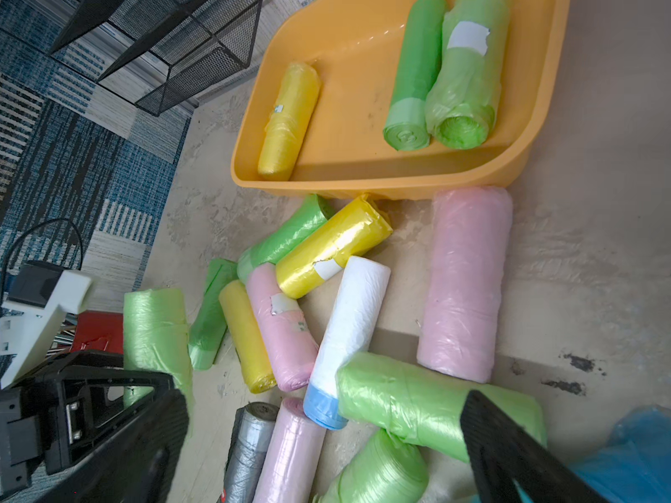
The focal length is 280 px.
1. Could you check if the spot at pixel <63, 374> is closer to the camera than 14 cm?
No.
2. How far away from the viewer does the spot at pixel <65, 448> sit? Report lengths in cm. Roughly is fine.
Approximately 20 cm.
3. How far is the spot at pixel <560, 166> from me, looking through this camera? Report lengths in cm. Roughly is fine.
Approximately 24 cm.
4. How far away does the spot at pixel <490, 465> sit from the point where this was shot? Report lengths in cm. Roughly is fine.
Roughly 8 cm.
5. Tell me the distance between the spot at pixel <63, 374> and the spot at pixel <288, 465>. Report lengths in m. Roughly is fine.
Estimated: 0.20 m.
